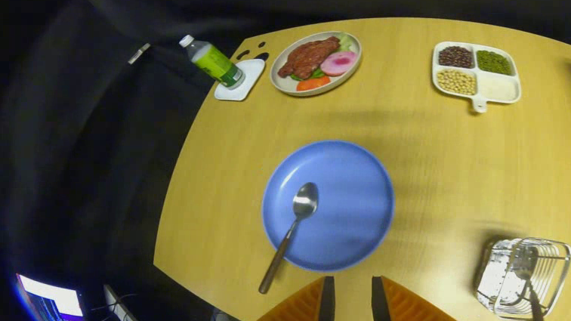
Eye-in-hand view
Depth estimate for the white coaster near (241, 81), please. Use cm. No need to be exact. Use a full sentence.
In this image, the depth of the white coaster near (241, 81) is roughly 60 centimetres.
Need depth of the blue plate near (347, 207) from the camera. Use cm. No need to be exact. Use a full sentence.
The estimated depth of the blue plate near (347, 207) from the camera is 34 centimetres.
what depth is the bottle near (213, 61) at
Use cm. No need to be exact. Use a full sentence.
Relative to the camera, the bottle near (213, 61) sits at a depth of 53 centimetres.
Compare the depth of the spoon near (291, 233) and pixel (218, 124); which is closer to the camera? Use a full sentence.
When the spoon near (291, 233) and pixel (218, 124) are compared by distance to the camera, the closer is the spoon near (291, 233).
Is pixel (439, 300) more than 50 centimetres from where the picture was taken?
no
